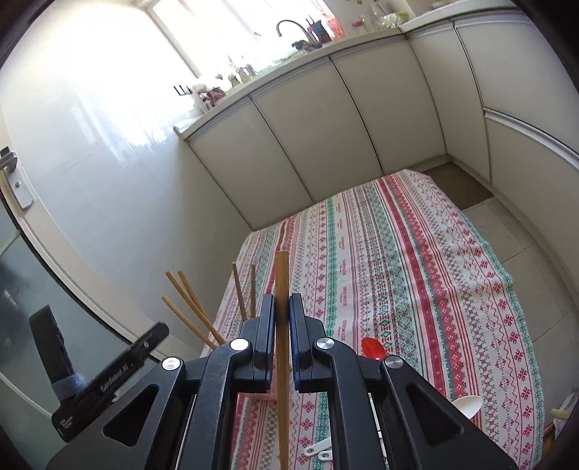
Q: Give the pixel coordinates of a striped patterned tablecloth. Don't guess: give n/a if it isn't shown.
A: (415, 271)
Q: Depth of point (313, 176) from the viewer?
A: 1.057 metres
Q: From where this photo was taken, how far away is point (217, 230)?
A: 1.012 metres
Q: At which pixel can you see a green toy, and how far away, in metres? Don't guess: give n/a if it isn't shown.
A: n/a
